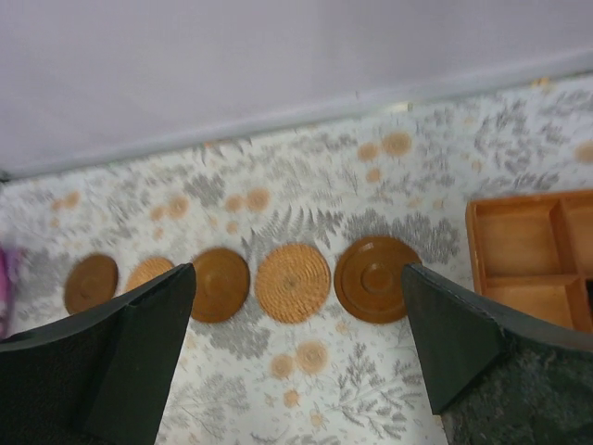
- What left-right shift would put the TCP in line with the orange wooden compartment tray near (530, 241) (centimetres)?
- Right 25.7 cm.
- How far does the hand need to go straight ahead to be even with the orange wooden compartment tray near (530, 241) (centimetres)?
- 16.4 cm.
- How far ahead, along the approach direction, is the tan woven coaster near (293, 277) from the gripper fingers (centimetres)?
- 17.6 cm.
